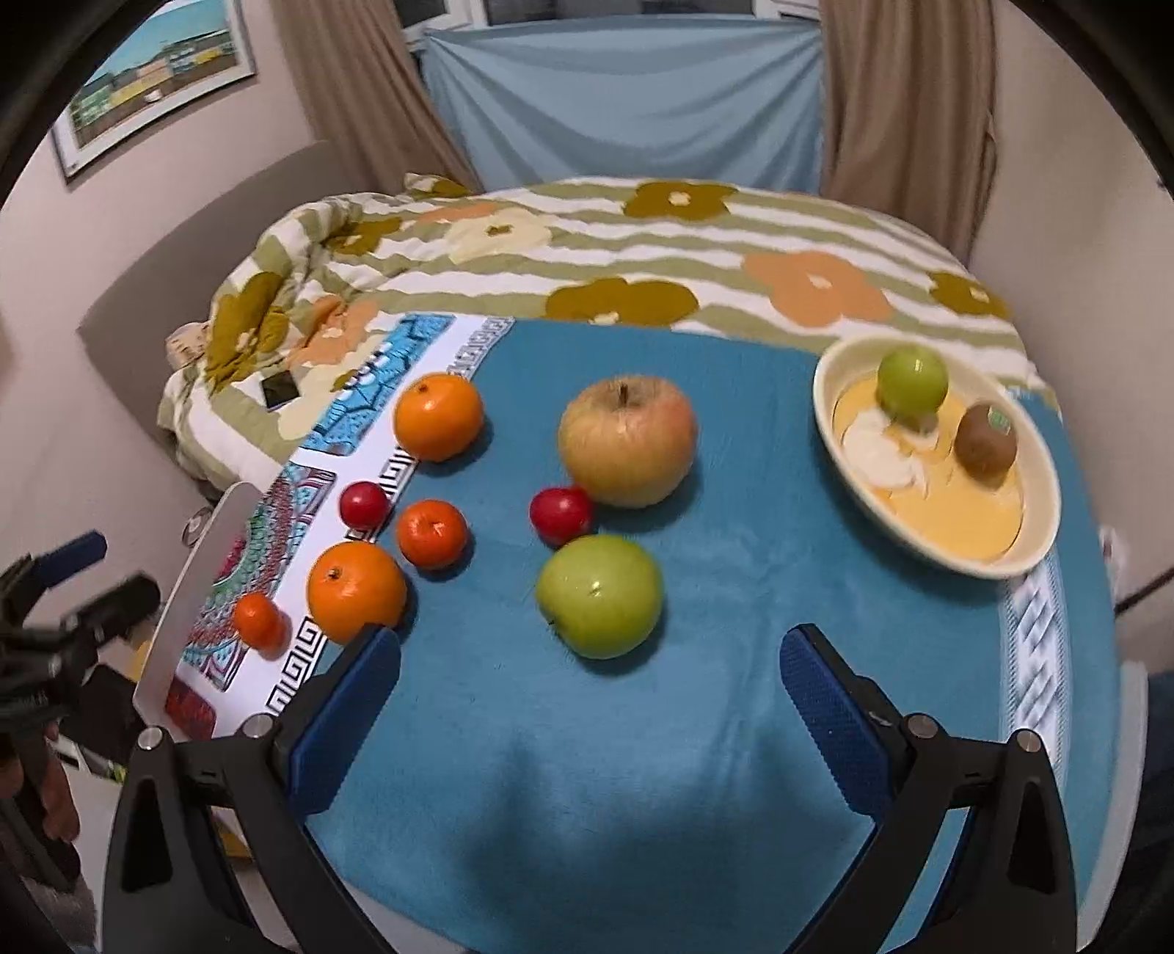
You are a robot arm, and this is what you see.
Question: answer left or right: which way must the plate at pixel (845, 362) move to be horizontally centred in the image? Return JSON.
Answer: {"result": "left"}

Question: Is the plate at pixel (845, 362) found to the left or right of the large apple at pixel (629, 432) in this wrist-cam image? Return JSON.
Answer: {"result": "right"}

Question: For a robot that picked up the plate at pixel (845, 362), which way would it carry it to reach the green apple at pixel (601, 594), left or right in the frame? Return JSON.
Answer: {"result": "left"}

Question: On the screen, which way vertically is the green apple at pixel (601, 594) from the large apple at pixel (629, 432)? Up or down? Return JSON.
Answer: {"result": "down"}

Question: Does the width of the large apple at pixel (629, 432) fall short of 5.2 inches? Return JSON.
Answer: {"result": true}

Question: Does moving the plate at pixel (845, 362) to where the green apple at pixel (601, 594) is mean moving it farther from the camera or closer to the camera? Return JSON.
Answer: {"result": "closer"}

